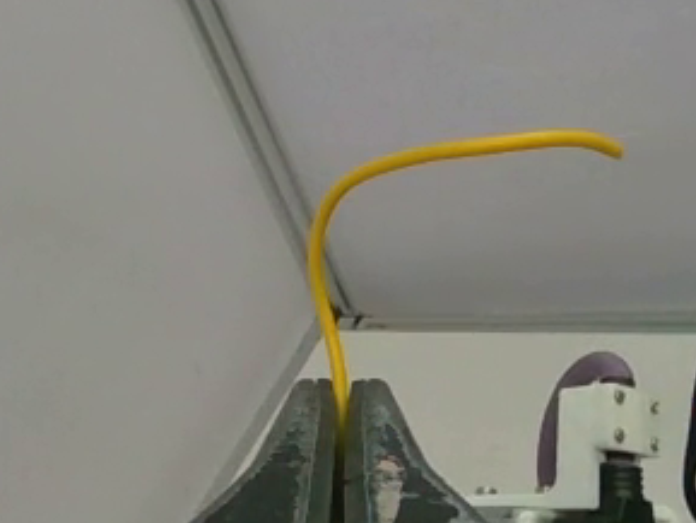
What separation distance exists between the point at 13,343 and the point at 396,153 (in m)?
0.420

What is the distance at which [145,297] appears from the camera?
3.105ft

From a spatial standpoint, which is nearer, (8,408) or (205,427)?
(8,408)

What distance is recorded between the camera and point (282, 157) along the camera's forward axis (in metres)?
1.099

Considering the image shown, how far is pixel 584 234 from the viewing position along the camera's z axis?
101.3cm

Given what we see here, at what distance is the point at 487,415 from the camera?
940 millimetres

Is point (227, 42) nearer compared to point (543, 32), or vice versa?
point (543, 32)

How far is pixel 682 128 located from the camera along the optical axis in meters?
0.902

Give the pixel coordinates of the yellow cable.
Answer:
(321, 230)

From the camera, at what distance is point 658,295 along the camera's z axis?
1.023 meters

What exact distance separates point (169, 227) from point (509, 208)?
1.085ft

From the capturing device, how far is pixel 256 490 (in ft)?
0.328

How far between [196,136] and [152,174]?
7.7cm

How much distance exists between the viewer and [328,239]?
115.5 centimetres

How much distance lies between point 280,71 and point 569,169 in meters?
0.299

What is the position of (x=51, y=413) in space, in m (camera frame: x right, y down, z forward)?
(-0.241, 0.123, 0.847)

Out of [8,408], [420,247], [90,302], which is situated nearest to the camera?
[8,408]

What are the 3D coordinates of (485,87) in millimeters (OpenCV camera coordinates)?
(126, -159, 954)
